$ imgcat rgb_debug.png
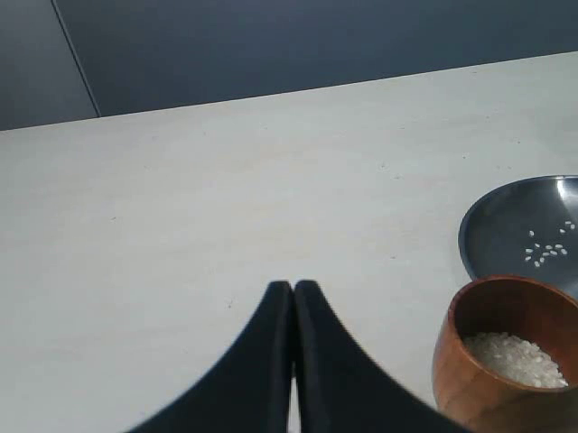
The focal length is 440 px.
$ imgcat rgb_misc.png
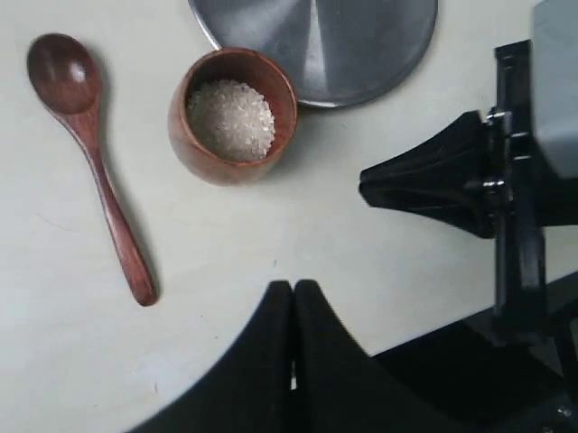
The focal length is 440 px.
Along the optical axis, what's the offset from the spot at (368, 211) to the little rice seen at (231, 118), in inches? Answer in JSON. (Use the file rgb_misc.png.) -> {"result_in": -2.3}
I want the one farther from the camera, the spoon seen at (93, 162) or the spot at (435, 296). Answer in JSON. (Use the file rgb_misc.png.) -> {"result": "spot at (435, 296)"}
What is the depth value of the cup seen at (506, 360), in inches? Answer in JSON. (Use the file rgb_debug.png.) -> {"result_in": 9.6}
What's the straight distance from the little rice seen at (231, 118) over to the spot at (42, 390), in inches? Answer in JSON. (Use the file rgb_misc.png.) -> {"result_in": 7.9}
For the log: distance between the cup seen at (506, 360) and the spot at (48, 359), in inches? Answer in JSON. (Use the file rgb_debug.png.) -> {"result_in": 11.8}
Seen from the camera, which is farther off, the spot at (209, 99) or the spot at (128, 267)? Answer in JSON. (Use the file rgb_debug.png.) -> {"result": "spot at (209, 99)"}
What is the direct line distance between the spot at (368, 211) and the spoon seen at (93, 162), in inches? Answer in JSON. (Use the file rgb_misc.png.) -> {"result_in": 7.8}
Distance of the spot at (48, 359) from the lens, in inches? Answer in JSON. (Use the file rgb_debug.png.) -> {"result_in": 12.6}
